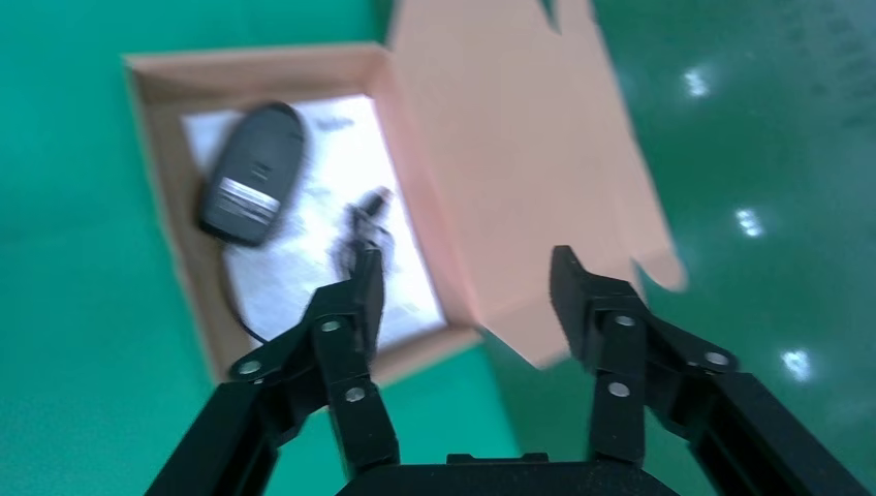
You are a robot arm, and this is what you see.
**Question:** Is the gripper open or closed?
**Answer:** The gripper is open, with a wide gap between its fingers.

**Question:** What's the depth to the mouse at (255, 174)? Answer in cm. Leave out the unit.
**Answer:** 32.3

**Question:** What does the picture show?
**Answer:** A black two-fingered gripper is above an open cardboard box holding a dark computer mouse, its cable and a white sheet, on a green surface.

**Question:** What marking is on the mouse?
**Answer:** It has a pale label with dark printing on it.

